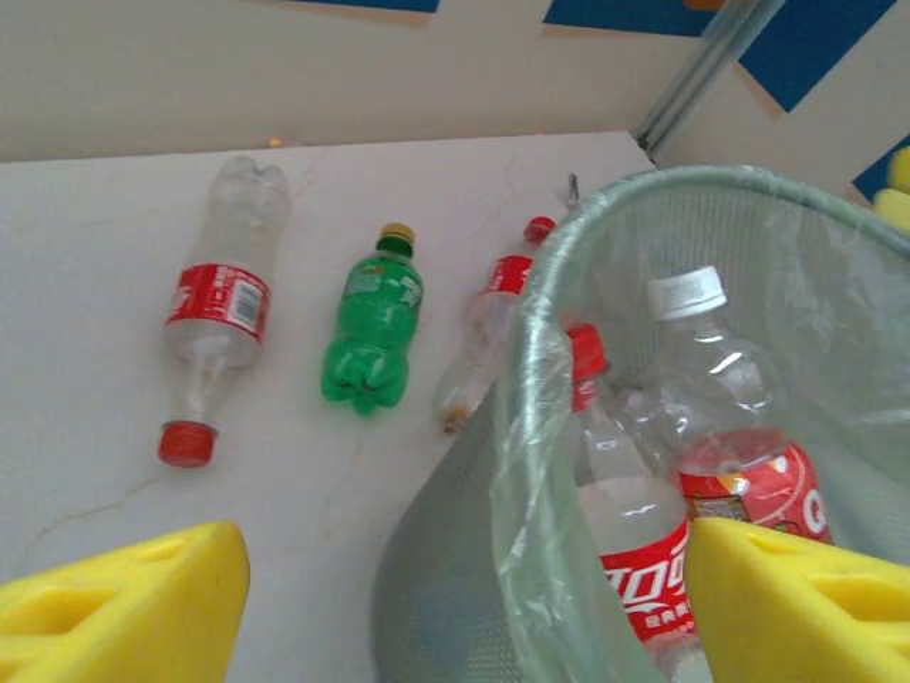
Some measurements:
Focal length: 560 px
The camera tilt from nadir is 37°.
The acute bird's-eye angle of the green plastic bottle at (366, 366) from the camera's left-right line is 84°.
